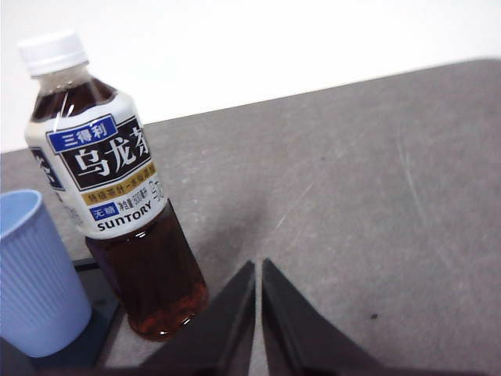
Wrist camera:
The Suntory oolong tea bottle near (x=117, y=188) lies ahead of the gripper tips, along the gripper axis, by 7.6 cm.
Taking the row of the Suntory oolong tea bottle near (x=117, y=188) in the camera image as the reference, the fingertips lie below it.
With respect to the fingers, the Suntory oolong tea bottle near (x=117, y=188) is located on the left.
